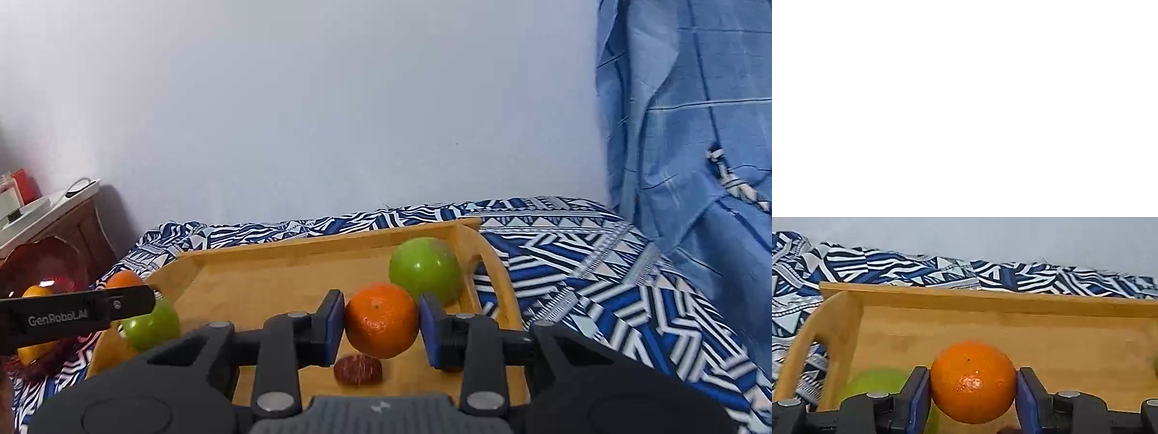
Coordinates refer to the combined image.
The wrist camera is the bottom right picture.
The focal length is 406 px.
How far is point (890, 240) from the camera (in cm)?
53.3
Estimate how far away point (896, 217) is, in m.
0.519
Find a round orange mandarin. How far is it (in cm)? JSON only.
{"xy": [973, 383], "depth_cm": 13.7}
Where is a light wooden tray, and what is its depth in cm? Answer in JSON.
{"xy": [1005, 298], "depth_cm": 36.6}
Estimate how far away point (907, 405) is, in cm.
11.0
